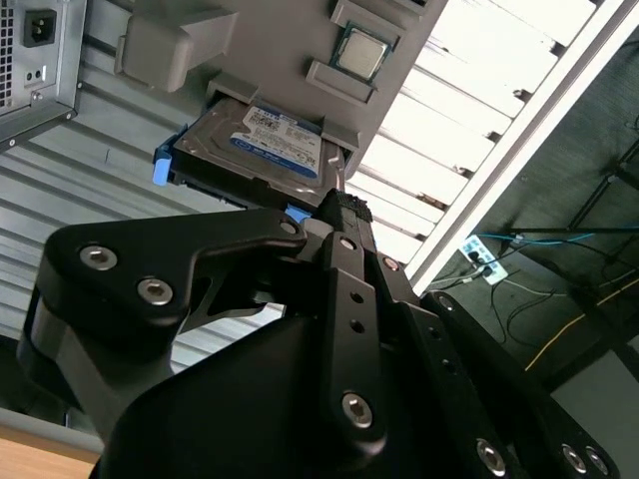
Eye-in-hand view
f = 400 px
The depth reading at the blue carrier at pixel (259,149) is 249 millimeters.
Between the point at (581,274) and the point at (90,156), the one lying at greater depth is the point at (581,274).
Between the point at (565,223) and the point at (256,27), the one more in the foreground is the point at (256,27).
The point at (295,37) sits 310 millimeters from the camera.
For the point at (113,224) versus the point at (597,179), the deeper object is the point at (597,179).
